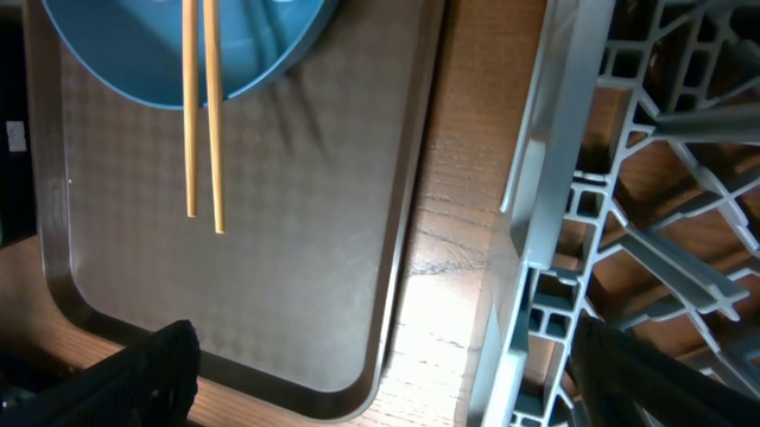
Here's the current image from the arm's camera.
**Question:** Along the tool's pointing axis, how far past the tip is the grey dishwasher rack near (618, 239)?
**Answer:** 9.6 centimetres.

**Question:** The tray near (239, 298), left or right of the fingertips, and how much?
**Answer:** 10.2 centimetres left.

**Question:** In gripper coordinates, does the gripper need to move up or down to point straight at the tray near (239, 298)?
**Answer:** Down.

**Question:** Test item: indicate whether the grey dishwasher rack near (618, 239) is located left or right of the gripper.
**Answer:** Right.

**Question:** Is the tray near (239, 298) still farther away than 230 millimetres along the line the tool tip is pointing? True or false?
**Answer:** False.

